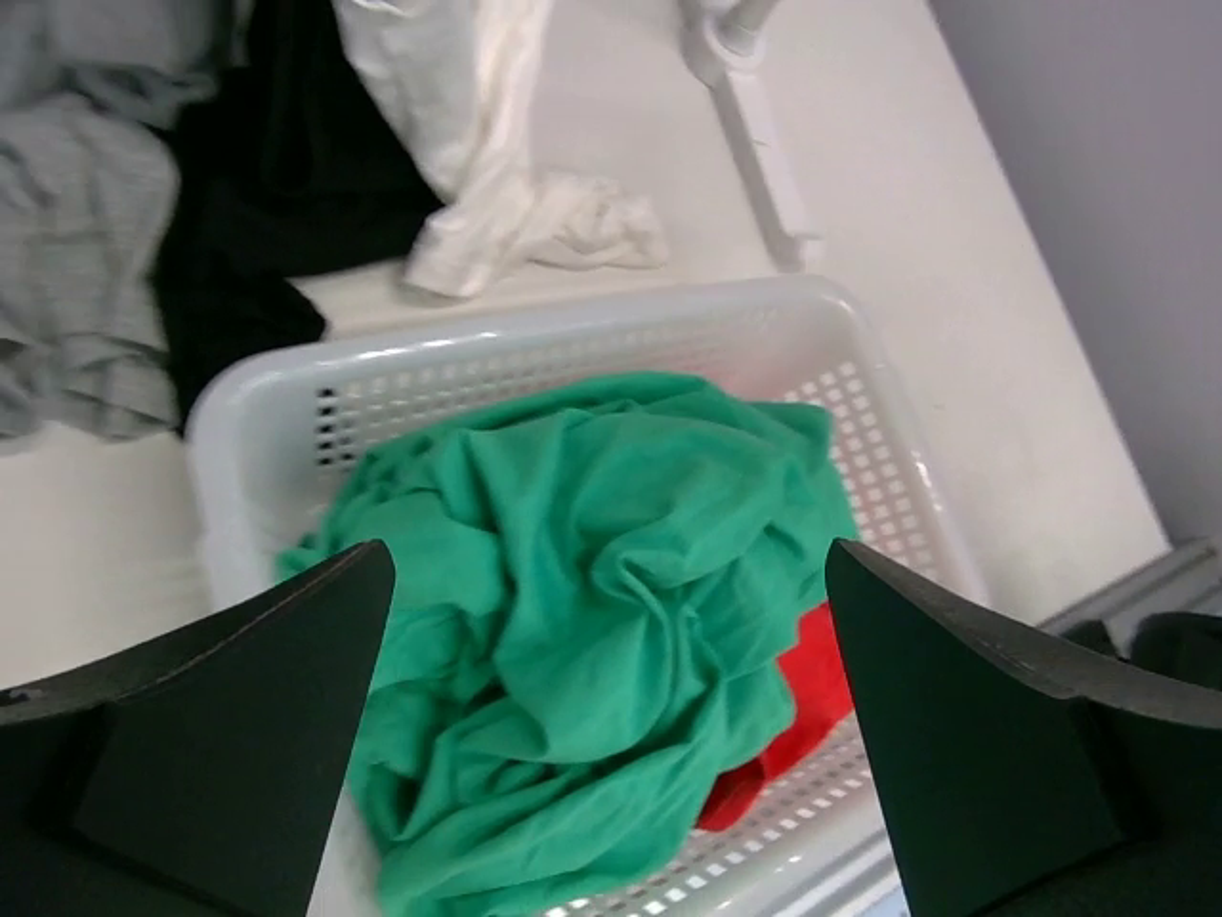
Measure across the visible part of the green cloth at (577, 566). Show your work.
Real span ~ 21.0 cm
Opposite edges: (527, 398), (665, 863)
Span in the image = sqrt((665 - 527)**2 + (863 - 398)**2) = 485 px
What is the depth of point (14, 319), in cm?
31.0
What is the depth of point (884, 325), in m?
0.588
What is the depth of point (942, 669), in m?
0.099
